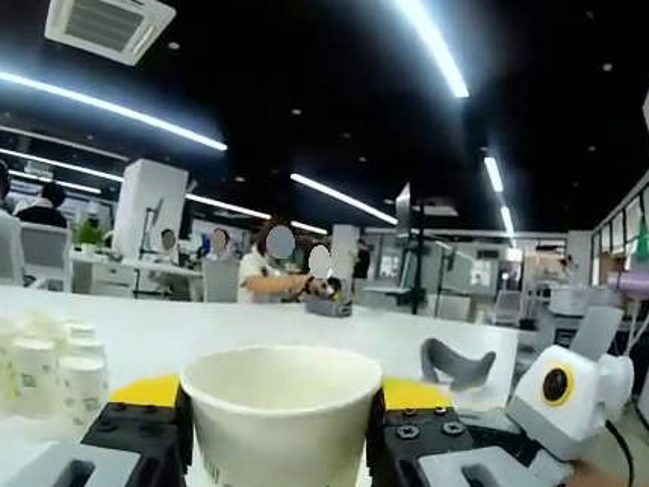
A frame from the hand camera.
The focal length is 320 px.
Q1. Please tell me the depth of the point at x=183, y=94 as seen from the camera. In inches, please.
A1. 122.3 inches.

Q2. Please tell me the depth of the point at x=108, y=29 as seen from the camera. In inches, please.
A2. 63.5 inches.

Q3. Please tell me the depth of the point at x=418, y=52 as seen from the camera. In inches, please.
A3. 90.6 inches.

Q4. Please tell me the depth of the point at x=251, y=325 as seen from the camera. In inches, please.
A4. 40.1 inches.

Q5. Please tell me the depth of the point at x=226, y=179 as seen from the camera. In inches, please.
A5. 211.1 inches.

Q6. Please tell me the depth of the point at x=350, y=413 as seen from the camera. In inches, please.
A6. 3.4 inches.

